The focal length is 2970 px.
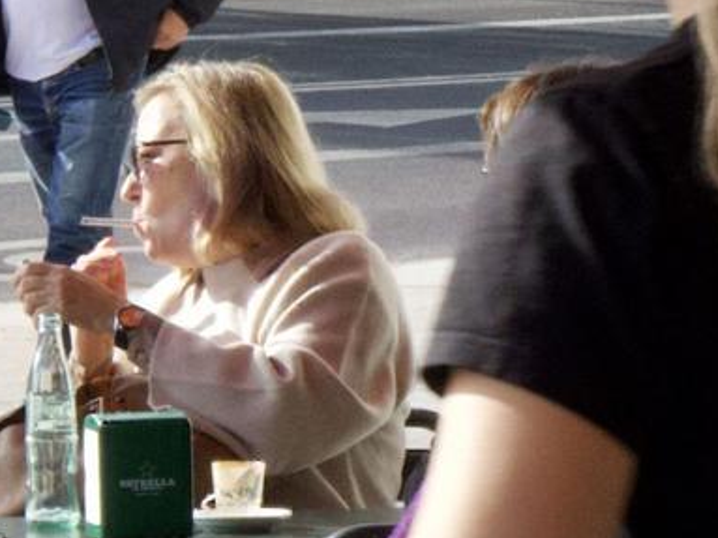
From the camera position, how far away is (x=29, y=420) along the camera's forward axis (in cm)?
513

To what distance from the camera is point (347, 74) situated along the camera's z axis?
18096 millimetres

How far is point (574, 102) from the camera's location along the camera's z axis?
1.75 m

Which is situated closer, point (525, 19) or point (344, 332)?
point (344, 332)

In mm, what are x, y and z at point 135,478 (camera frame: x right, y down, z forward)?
(-357, 336, 4751)

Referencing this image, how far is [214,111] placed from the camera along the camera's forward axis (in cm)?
541

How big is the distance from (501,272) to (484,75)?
16533 mm

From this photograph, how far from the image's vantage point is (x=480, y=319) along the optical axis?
5.61 feet

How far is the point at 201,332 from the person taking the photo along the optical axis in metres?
5.43

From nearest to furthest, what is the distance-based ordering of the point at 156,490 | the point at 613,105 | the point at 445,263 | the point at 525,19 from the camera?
the point at 613,105
the point at 156,490
the point at 445,263
the point at 525,19

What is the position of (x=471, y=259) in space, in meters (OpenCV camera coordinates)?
(0.07, -0.01, 1.74)

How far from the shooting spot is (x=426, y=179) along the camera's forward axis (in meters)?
14.0

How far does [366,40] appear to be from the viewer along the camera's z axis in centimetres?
2011

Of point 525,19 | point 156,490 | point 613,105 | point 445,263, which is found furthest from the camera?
point 525,19

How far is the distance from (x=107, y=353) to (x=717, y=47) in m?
3.89

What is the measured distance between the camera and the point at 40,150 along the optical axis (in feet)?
28.2

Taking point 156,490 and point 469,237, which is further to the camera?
point 156,490

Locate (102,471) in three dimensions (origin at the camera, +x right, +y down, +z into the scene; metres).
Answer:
(-0.41, 0.32, 4.72)

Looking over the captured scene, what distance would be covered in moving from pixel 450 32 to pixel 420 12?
1656mm

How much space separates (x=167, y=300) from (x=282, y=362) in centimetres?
49

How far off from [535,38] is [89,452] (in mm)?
16008

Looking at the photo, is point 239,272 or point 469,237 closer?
point 469,237

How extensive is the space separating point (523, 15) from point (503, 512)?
20.7m
